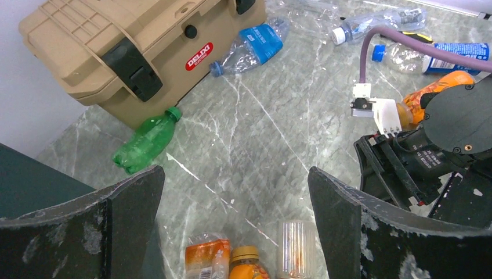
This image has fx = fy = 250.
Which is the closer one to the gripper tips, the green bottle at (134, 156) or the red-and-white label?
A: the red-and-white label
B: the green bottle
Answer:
B
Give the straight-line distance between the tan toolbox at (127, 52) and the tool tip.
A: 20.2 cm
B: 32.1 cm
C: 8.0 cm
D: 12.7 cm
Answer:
B
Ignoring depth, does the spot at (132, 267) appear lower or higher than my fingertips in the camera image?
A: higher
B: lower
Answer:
B
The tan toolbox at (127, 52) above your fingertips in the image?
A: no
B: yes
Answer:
B
